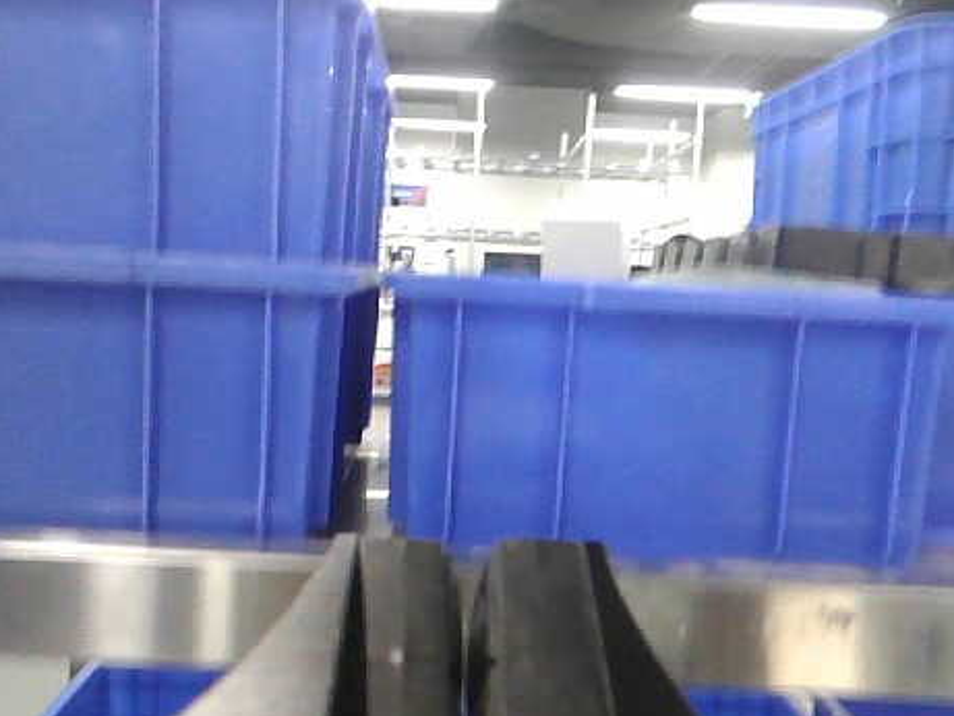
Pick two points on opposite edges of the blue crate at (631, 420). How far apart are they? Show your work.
Real span ~ 31.1 cm
Edge pixels: (393, 412), (931, 432)
Apparent span = sqrt((931 - 393)**2 + (432 - 412)**2) = 538 px
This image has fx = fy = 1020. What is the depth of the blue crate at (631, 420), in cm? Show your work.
Depth = focal length * real span / apparent span = 1020 * 31.1 / 538 = 59.0 cm
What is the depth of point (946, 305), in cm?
57.3
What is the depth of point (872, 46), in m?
0.803
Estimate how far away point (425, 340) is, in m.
0.580
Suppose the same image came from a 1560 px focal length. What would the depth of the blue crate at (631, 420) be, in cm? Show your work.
Depth = focal length * real span / apparent span = 1560 * 31.1 / 538 = 90.2 cm
